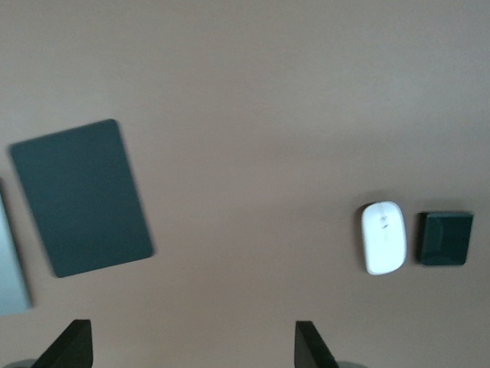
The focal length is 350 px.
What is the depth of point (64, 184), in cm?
49.4
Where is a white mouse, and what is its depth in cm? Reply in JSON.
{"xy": [383, 220], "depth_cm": 49.7}
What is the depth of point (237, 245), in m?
0.524
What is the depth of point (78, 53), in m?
0.459
